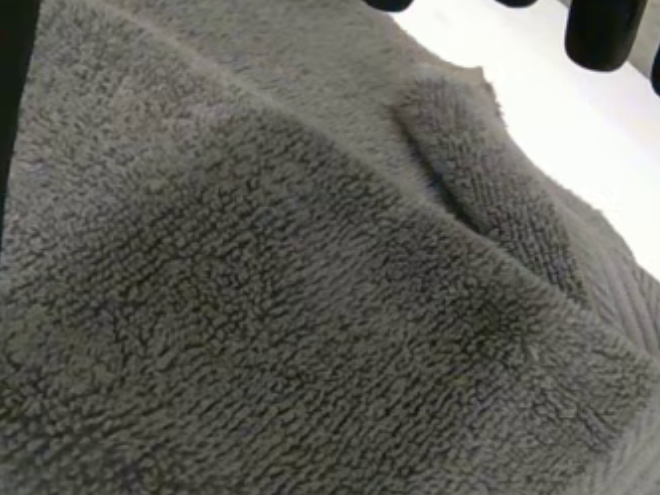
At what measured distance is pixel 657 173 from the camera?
0.500 meters

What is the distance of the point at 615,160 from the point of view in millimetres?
474

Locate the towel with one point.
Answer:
(289, 364)

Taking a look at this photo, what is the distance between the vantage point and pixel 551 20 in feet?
2.010

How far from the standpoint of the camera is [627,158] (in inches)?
19.30

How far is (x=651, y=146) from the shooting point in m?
0.531
